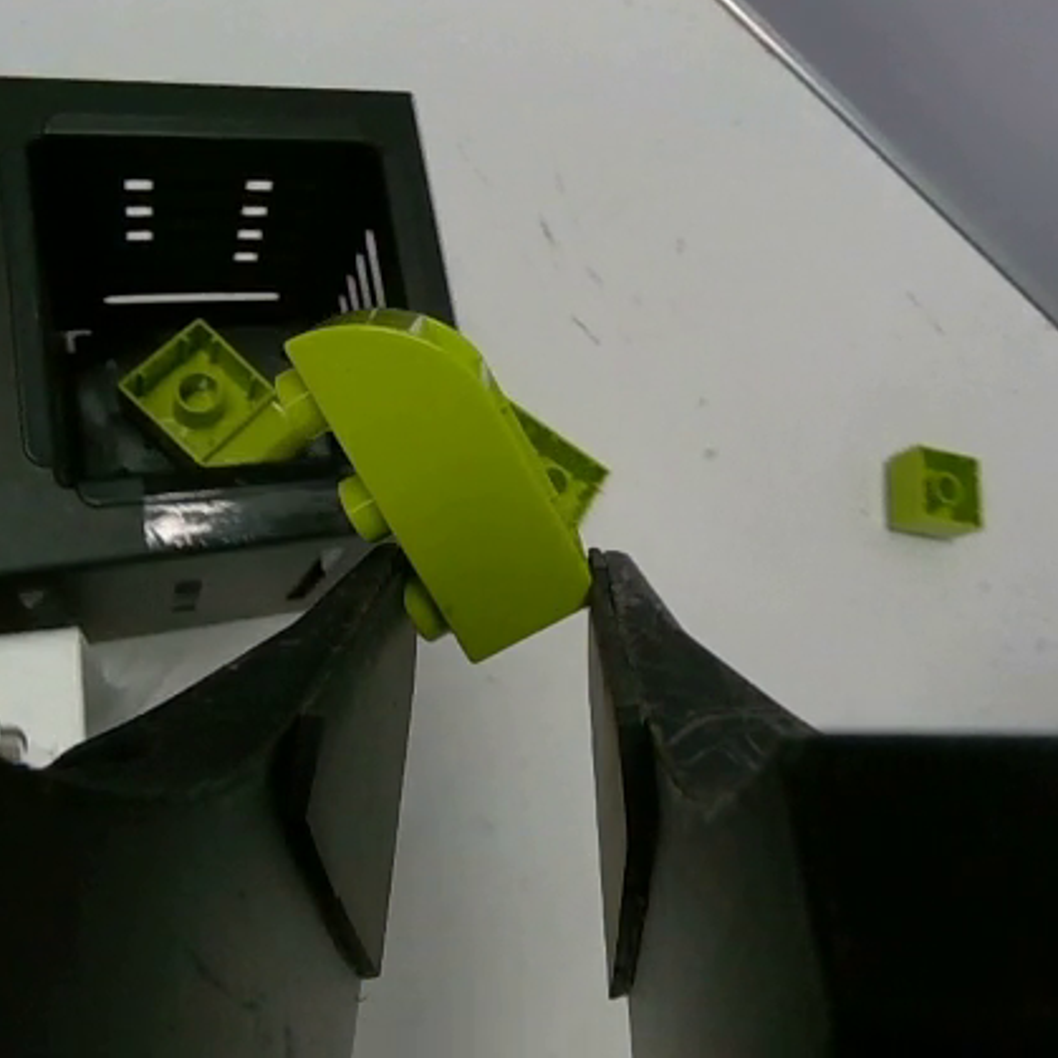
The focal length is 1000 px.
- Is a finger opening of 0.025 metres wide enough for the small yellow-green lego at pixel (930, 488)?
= no
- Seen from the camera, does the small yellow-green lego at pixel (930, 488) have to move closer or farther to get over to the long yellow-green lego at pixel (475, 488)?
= closer
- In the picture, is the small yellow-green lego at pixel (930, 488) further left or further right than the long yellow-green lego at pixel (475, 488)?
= right
